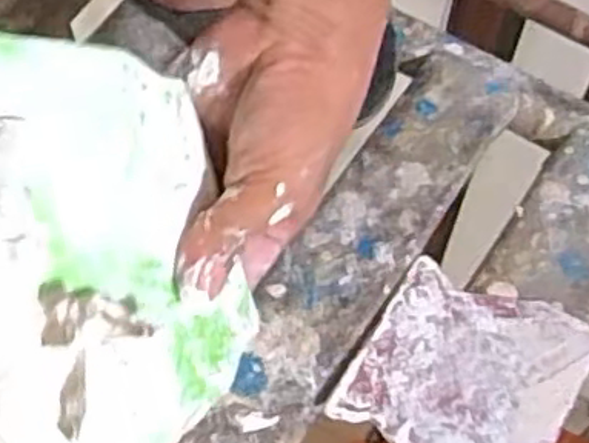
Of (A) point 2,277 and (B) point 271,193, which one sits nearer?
(A) point 2,277

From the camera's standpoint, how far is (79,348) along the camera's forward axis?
0.925ft

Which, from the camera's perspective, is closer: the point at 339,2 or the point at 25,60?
the point at 25,60

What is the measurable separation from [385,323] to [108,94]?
21.2cm

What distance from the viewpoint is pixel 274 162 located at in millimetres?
349

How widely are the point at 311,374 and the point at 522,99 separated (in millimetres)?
219

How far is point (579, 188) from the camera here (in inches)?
21.05

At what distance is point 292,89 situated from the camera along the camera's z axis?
1.154 ft

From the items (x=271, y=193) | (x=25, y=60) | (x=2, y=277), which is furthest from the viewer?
(x=271, y=193)

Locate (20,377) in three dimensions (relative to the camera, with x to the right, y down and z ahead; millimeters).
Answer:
(-87, 50, 282)

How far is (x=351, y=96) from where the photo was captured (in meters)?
0.36

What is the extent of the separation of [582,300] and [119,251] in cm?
27.8

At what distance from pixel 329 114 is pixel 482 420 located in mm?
197

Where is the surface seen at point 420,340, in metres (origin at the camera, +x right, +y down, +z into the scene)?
(0.067, 0.063, 0.481)

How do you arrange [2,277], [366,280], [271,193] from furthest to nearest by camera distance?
[366,280], [271,193], [2,277]

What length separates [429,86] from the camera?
0.56 meters

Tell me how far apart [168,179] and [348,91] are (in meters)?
0.08

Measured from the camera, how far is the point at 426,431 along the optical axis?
1.498 feet

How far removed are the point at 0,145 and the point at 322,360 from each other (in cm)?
24.8

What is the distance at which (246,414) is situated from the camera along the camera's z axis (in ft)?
1.51

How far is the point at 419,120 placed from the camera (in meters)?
0.55

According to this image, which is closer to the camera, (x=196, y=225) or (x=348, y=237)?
(x=196, y=225)

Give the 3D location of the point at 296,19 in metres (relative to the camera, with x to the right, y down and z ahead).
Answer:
(0.000, -0.077, 0.352)
